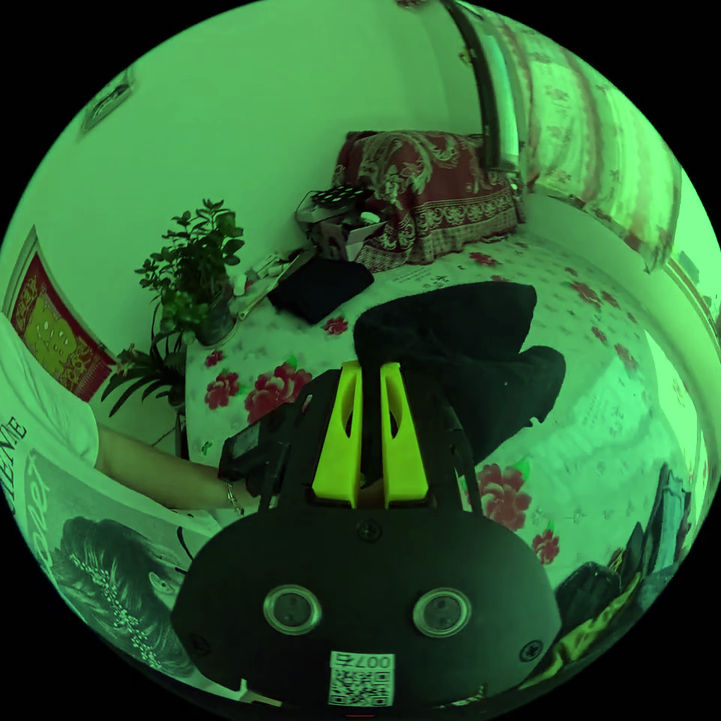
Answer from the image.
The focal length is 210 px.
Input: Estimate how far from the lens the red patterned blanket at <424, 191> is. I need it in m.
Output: 0.645 meters
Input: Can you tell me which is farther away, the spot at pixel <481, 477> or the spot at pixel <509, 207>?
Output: the spot at pixel <509, 207>
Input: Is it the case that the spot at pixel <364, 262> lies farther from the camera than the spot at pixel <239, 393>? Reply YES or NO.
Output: YES
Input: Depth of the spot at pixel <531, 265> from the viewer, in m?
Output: 0.764 meters
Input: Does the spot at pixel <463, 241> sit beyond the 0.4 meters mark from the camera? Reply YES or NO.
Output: YES
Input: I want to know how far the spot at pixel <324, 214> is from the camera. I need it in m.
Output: 0.765 meters
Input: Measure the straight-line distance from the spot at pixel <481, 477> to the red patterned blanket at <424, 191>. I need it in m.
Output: 0.969 meters
